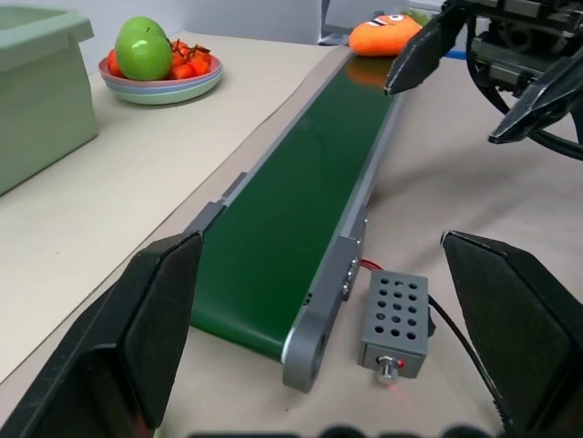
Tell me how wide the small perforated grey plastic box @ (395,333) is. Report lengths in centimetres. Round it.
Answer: 4 cm.
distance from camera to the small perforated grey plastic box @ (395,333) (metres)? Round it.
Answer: 0.22 m.
